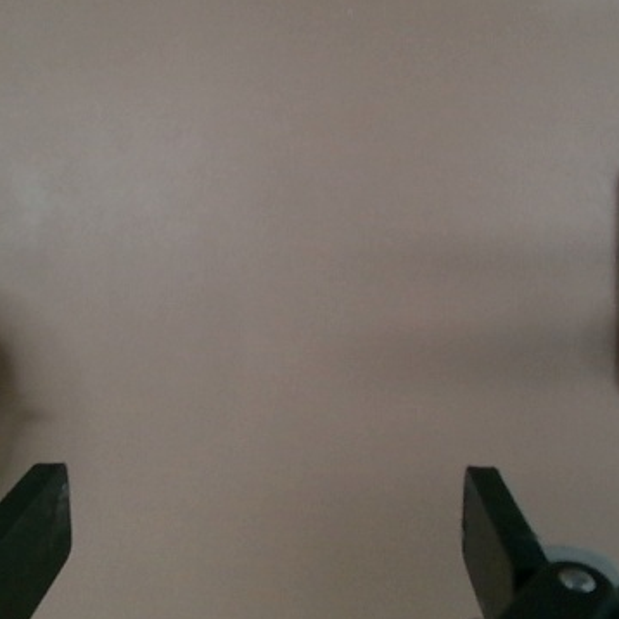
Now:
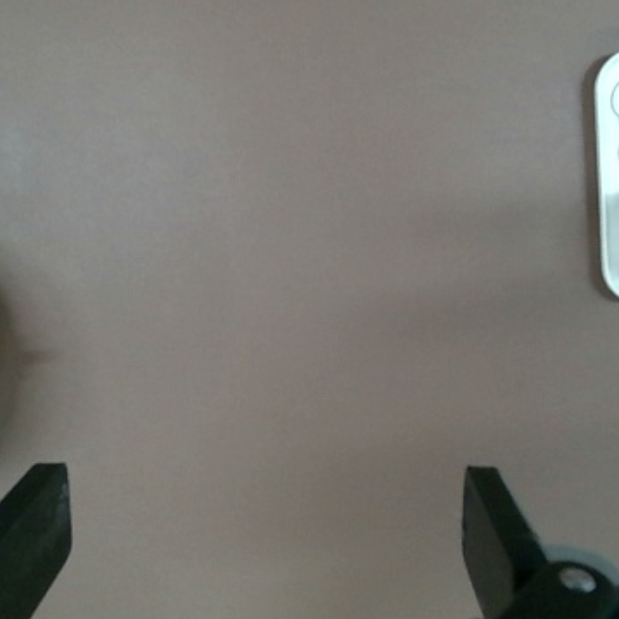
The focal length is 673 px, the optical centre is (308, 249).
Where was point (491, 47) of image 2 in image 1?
[527, 135]
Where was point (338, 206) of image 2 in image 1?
[358, 285]
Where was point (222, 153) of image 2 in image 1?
[244, 221]
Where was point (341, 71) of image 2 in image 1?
[372, 148]
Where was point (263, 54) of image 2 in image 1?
[294, 125]
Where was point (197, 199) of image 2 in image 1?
[215, 267]
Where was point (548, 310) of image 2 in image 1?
[570, 410]
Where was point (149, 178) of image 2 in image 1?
[167, 242]
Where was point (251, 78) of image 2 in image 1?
[280, 149]
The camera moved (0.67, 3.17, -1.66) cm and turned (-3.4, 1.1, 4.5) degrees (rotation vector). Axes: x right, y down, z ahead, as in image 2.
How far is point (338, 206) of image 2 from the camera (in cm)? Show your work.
In image 1: (358, 285)
Lens distortion: small
Corrected for the turn = (358, 285) rotated by (3.4, -1.1, -4.5) degrees = (346, 242)
Parallax in y = 242 - 206 = 36 px
Pixels from centre = 242 - 249 = -7 px
Depth = (focal length · move down - pixels from centre · move ahead) / parallax = (673 · 3.17 - (-7) · (-1.66)) / 36 = (2133.41 - 11.62) / 36 = 2121.79 / 36 = 58.9 cm
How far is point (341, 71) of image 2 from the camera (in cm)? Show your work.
In image 1: (372, 148)
Lens distortion: small
Corrected for the turn = (372, 148) rotated by (3.4, -1.1, -4.5) degrees = (350, 103)
Parallax in y = 103 - 71 = 32 px
Pixels from centre = 103 - 249 = -146 px
Depth = (focal length · move down - pixels from centre · move ahead) / parallax = (673 · 3.17 - (-146) · (-1.66)) / 32 = (2133.41 - 242.36) / 32 = 1891.05 / 32 = 59.1 cm
